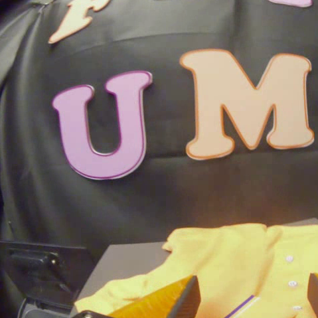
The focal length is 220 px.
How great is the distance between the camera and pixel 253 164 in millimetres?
488

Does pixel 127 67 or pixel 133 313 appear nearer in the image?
pixel 133 313

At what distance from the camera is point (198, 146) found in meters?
0.498

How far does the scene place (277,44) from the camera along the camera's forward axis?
1.432 ft

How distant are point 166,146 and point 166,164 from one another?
0.046 m

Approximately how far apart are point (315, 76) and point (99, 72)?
56.1 cm

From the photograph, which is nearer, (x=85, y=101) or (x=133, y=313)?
(x=133, y=313)

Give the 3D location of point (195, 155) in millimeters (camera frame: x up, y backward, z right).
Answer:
(9, -503, 86)

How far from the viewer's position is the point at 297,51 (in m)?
0.429

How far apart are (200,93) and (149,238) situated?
42.9 centimetres

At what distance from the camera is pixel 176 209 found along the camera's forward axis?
53.1cm

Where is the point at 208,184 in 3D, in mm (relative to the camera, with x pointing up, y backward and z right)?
(-70, -511, 119)

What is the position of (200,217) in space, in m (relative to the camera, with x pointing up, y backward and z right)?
(-0.168, -0.524, 0.099)

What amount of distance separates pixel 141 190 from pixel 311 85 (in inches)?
20.96

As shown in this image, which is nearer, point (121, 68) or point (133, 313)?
point (133, 313)

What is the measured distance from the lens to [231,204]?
1.671 feet

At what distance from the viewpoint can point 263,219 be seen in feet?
1.642

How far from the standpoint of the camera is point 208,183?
1.677 ft

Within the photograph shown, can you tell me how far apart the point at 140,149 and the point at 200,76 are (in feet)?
0.776

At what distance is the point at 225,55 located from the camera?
18.09 inches

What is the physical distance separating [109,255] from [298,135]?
51.1 centimetres
